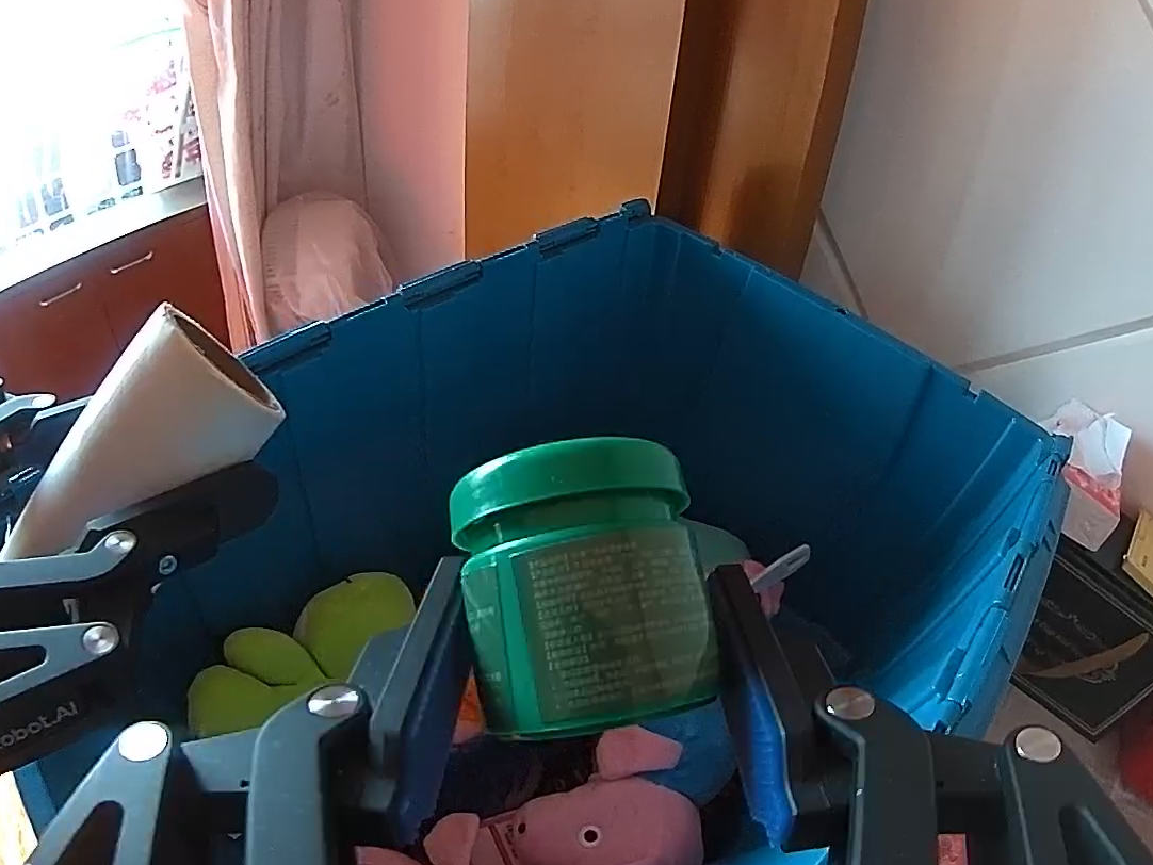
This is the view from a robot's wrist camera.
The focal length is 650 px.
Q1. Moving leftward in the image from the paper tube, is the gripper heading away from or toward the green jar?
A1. away from

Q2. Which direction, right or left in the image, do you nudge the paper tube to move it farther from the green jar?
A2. left

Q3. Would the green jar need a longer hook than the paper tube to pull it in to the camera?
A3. no

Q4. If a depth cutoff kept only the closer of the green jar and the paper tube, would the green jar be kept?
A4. yes

